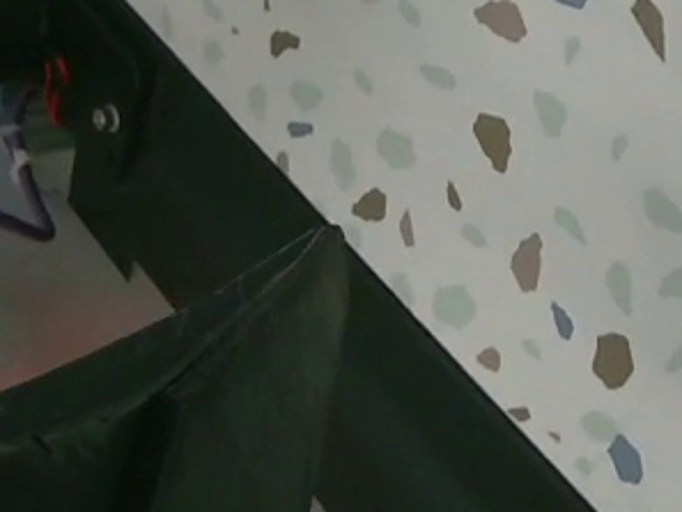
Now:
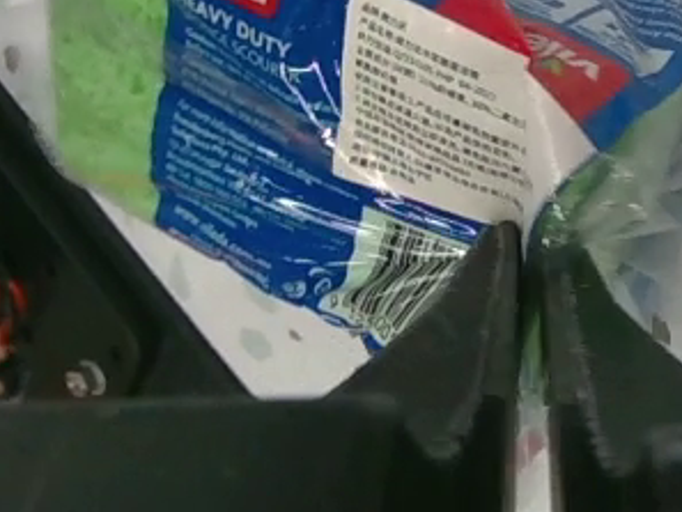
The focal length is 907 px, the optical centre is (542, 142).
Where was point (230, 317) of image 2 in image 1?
[198, 38]
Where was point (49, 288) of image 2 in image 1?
[84, 60]
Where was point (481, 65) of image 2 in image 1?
out of view
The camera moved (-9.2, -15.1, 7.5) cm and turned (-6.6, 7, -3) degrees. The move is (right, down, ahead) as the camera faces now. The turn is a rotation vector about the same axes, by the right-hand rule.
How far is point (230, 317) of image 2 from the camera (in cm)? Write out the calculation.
Match in image 1: (198, 38)
Lens distortion: small
Without the rotation = (198, 38) rotated by (6.6, -7, 3) degrees = (64, -102)
Parallax in y = -102 - 317 = -419 px
Pixels from centre = -102 - 142 = -244 px
Depth = (focal length · move down - pixels from centre · move ahead) / parallax = (907 · (-15.1) - (-244) · 7.5) / (-419) = (-13695.7 - (-1830)) / (-419) = -11865.7 / (-419) = 28.3 cm
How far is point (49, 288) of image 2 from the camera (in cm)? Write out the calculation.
Match in image 1: (84, 60)
Lens distortion: small
Without the rotation = (84, 60) rotated by (6.6, -7, 3) degrees = (-68, -87)
Parallax in y = -87 - 288 = -375 px
Pixels from centre = -87 - 142 = -229 px
Depth = (focal length · move down - pixels from centre · move ahead) / parallax = (907 · (-15.1) - (-229) · 7.5) / (-375) = (-13695.7 - (-1717.5)) / (-375) = -11978.2 / (-375) = 31.9 cm
